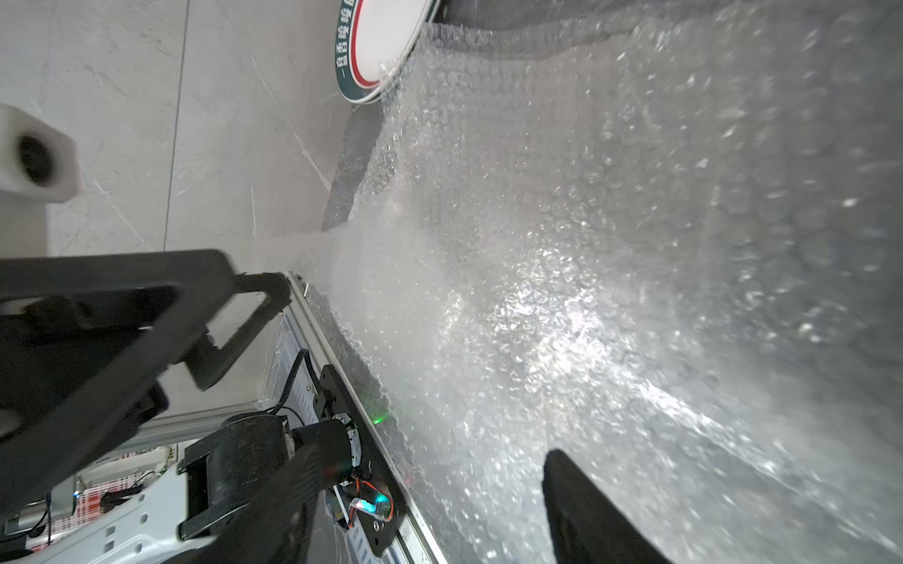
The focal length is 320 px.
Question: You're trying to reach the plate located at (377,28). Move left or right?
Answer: left

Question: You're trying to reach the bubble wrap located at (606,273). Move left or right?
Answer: right

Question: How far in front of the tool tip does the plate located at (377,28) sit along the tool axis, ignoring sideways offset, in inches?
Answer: 14.7

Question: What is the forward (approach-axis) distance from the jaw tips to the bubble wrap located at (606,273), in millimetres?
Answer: 98

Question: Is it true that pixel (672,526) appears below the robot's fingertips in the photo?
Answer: yes

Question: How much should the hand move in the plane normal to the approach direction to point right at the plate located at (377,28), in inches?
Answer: 2.8 to the left, then 6.6 up

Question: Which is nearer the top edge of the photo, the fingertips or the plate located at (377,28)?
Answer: the plate located at (377,28)

